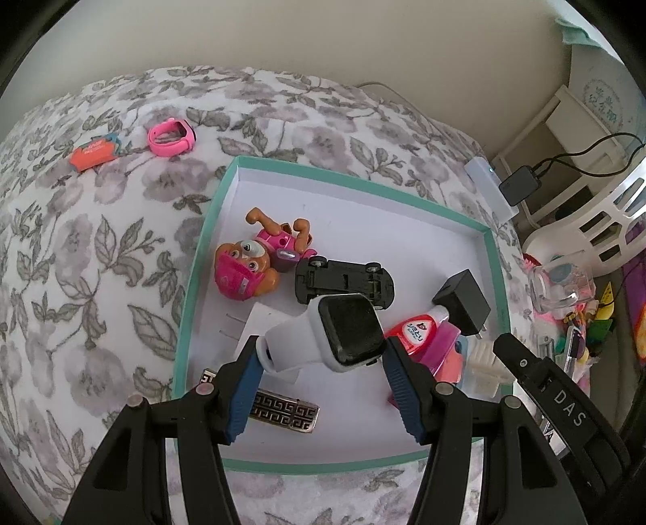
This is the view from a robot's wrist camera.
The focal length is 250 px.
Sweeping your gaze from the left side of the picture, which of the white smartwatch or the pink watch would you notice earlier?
the pink watch
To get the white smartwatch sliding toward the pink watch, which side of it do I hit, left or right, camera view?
right
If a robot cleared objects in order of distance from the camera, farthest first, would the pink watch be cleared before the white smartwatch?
yes
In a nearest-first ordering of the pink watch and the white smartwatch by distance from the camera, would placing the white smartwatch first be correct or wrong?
correct
